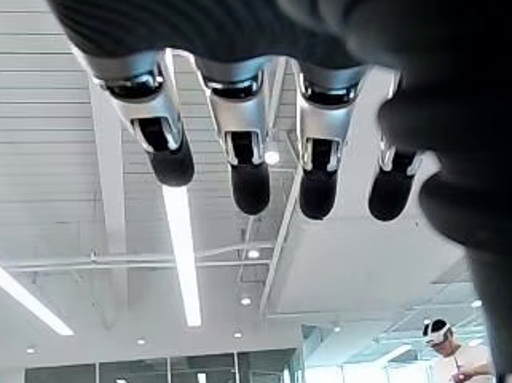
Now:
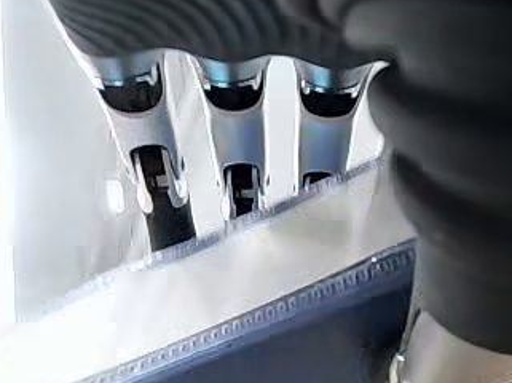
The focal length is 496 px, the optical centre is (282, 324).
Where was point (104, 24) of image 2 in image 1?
on the gripper
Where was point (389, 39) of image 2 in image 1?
on the gripper
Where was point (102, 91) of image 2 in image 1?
on the gripper
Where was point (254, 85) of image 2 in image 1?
on the gripper
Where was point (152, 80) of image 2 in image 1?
on the gripper
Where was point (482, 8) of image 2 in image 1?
on the gripper
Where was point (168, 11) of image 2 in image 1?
on the gripper
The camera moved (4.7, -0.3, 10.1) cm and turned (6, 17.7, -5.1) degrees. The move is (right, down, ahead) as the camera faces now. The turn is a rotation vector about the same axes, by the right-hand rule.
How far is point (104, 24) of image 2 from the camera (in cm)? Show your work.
Same point in image 1: it moves with the camera, so can't triangulate
Estimated depth ≈ 8.1 cm
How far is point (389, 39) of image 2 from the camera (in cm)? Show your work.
Same point in image 1: it moves with the camera, so can't triangulate
Estimated depth ≈ 5.4 cm
